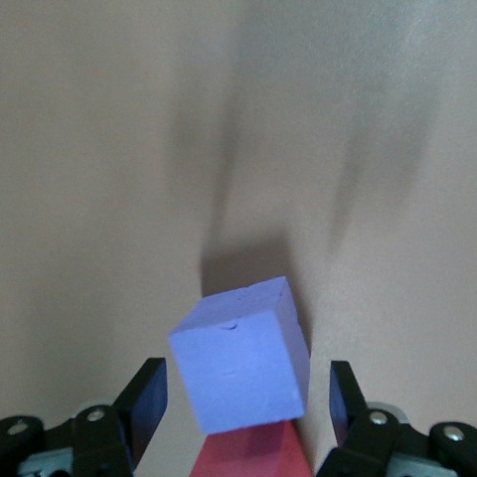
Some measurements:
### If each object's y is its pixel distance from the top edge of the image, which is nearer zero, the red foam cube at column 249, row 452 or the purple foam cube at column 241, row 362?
The purple foam cube.

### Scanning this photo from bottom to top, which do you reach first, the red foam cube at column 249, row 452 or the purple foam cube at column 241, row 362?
The red foam cube.

